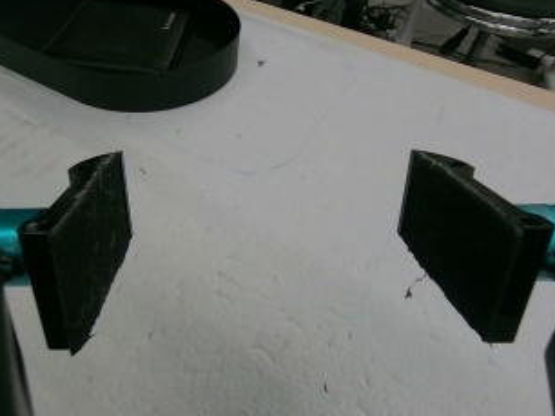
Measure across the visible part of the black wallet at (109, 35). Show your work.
Real size: about 10.0 cm
Edges: (61, 29), (182, 45)
Apparent size = sqrt((182 - 61)^2 + (45 - 29)^2) = 122 px
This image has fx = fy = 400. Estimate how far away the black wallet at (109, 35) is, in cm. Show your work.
Distance = focal length * real size / apparent size = 400 * 10.0 / 122 = 32.8 cm
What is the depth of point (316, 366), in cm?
16.3
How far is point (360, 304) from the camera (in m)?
0.183
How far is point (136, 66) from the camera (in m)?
0.287
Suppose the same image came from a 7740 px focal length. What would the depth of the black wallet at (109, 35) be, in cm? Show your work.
Distance = focal length * real size / apparent size = 7740 * 10.0 / 122 = 634.4 cm
